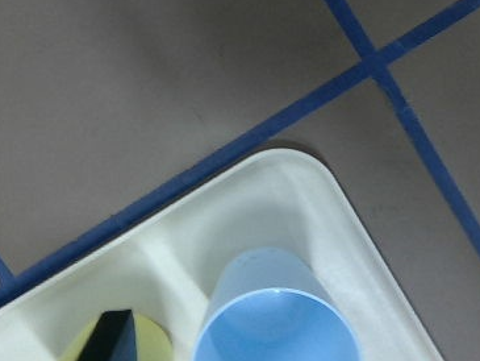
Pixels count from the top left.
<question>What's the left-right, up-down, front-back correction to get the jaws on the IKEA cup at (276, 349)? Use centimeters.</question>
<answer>left by 0.9 centimeters, down by 9.2 centimeters, forward by 15.6 centimeters</answer>
